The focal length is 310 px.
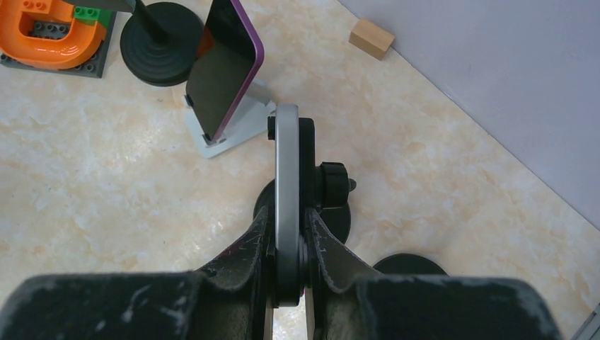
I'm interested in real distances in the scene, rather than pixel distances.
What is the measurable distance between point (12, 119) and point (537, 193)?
0.673 meters

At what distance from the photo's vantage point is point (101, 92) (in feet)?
1.297

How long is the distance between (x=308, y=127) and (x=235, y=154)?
25.0cm

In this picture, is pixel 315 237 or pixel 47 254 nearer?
pixel 315 237

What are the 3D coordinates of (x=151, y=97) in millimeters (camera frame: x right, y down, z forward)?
(-193, -97, 394)

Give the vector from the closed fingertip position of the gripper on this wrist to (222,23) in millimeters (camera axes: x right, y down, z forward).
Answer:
(-59, -140, 96)

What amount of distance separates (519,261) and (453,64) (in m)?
0.249

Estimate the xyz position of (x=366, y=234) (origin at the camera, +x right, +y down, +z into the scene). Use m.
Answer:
(0.080, 0.075, 0.369)

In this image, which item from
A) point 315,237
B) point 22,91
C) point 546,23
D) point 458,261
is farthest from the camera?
point 22,91

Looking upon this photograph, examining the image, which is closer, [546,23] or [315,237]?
[315,237]

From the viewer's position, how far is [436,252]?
0.366 meters

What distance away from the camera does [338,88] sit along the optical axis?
0.396 metres

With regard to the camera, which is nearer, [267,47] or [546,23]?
[546,23]

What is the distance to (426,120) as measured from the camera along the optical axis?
0.390m

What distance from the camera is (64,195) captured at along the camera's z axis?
1.232 ft

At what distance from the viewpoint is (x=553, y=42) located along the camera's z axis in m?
0.250

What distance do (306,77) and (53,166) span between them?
0.339 metres

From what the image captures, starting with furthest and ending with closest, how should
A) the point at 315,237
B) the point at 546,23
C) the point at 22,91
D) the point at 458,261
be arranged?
1. the point at 22,91
2. the point at 458,261
3. the point at 546,23
4. the point at 315,237

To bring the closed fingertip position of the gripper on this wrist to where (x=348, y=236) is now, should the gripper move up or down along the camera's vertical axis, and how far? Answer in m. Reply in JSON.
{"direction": "down", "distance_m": 0.057}

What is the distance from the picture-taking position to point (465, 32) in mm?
306

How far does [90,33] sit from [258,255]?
0.439 metres

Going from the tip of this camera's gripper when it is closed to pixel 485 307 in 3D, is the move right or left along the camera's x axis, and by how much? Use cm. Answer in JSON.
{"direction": "right", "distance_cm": 2.4}

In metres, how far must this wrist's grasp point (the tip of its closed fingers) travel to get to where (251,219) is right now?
0.232

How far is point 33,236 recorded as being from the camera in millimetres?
369

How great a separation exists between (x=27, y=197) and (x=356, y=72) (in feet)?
1.451

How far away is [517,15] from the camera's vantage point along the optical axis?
0.842 feet

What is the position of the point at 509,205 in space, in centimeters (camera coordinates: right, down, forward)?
(25.8, 4.1, 37.4)
